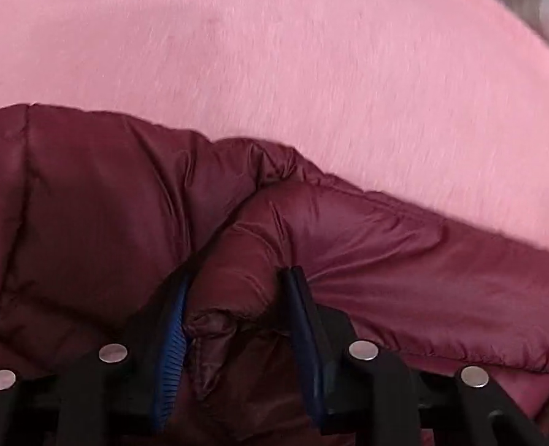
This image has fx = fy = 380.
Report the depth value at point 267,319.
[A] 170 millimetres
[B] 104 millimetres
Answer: [B]
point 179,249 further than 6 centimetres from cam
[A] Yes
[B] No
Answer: [A]
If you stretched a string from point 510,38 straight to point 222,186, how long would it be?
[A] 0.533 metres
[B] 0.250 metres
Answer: [B]
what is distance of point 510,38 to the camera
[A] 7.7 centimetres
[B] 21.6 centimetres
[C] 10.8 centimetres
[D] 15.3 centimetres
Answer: [B]
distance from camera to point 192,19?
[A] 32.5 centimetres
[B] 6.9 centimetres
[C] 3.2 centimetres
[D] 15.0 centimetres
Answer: [D]
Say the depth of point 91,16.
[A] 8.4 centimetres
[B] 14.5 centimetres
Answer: [B]
